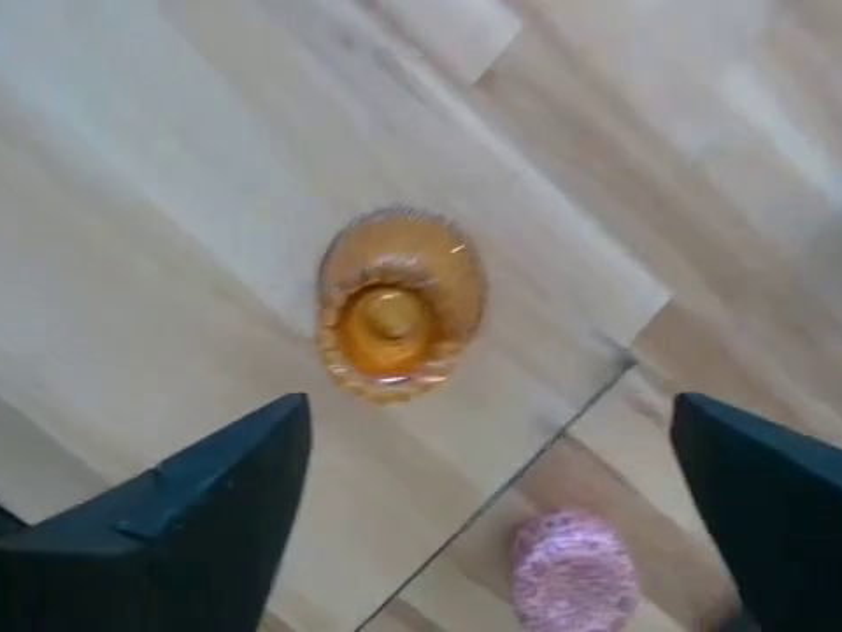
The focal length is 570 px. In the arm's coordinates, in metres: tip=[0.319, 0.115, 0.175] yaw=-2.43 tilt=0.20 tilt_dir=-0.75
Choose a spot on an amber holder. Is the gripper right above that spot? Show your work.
Amber holder: at (400, 325)
Spot straight below the gripper: (481, 308)
Error right in the image ≈ -0.032 m
Error up in the image ≈ -0.005 m
Image right, in the arm's axes = (cos(yaw), sin(yaw)) = (cos(-2.43), sin(-2.43)) = (-0.757, -0.653)
Image up, in the arm's axes = (-sin(yaw), cos(yaw)) = (0.653, -0.757)
Move = error right · image right + error up · image up = -0.032 · (-0.757, -0.653) + (-0.005) · (0.653, -0.757) = (0.021, 0.025) m
Target = tip + move = (0.319, 0.115) + (0.021, 0.025) = (0.340, 0.140) m
Length of the move = √(0.021² + 0.025²) = 0.033 m
Lined up (within 0.02 m)? 0.033 ≥ 0.02, so no
